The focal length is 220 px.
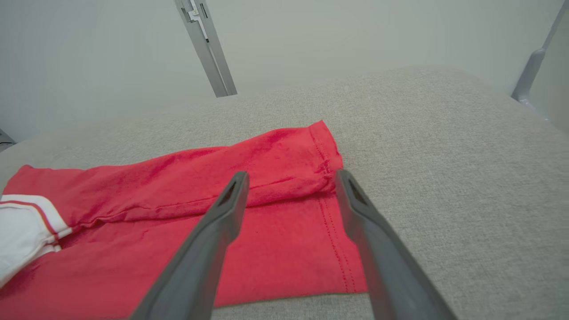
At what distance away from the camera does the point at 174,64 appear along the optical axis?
2.270 ft

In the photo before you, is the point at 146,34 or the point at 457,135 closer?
the point at 457,135

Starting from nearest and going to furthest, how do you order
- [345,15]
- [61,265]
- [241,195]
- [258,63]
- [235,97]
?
[241,195] < [61,265] < [235,97] < [345,15] < [258,63]

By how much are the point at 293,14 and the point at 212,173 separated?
55.9 centimetres

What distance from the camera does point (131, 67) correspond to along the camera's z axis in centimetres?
70.2

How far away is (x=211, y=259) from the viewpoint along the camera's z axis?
64 millimetres

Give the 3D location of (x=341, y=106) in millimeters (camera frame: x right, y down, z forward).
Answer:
(83, -76, 316)

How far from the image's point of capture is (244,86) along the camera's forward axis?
731mm

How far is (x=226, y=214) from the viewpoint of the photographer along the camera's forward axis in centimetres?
7.8

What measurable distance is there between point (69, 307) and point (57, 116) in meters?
1.036

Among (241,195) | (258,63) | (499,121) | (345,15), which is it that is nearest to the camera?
(241,195)

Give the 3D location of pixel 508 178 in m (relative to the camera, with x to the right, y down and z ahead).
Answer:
(0.201, 0.017, 0.188)

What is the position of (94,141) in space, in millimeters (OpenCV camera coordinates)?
(-333, -30, 378)

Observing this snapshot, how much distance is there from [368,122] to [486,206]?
0.146 metres

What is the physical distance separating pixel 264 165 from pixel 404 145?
0.152 m

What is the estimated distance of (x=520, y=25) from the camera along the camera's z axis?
572mm

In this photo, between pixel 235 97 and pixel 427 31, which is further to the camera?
pixel 427 31

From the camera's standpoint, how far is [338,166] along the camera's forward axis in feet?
0.585

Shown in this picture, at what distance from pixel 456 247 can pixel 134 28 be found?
33.78 inches

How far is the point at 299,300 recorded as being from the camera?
5.95 inches

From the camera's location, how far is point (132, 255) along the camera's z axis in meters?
0.181

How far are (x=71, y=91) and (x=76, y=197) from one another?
0.828 meters

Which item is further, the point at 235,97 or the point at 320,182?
the point at 235,97
